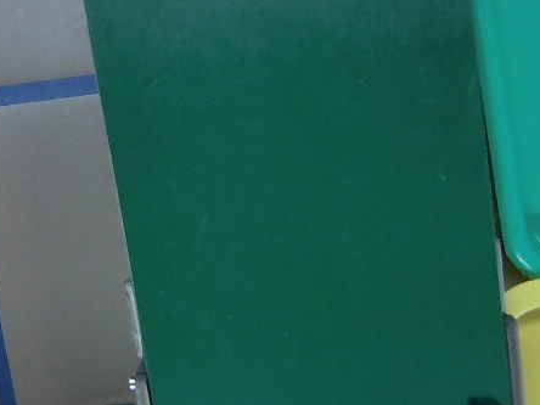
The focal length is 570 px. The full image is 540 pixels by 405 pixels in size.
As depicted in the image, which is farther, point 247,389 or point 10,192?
point 10,192

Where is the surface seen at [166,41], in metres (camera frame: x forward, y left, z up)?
(0.223, 0.041, 0.063)

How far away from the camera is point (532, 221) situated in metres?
0.305

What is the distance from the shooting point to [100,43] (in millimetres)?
221

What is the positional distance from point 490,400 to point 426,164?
11.0 cm

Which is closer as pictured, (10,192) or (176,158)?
(176,158)

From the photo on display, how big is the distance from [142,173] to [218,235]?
0.039m

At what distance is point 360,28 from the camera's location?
0.226m

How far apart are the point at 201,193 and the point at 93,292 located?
0.108 metres

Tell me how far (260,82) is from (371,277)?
0.092 meters

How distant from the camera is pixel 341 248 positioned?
0.763ft

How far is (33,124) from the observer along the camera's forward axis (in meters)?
0.287

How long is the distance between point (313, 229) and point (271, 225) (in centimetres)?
1.7

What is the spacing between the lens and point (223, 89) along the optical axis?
22.6 cm

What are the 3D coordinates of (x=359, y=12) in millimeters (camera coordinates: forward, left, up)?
(225, -35, 75)

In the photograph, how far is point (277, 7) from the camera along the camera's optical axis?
0.224m

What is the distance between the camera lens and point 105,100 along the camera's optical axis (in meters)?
0.223

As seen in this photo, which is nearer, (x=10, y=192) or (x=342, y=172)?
(x=342, y=172)

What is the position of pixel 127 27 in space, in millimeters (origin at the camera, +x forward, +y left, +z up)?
(221, 56, 68)

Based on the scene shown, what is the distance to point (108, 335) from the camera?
29.9 cm
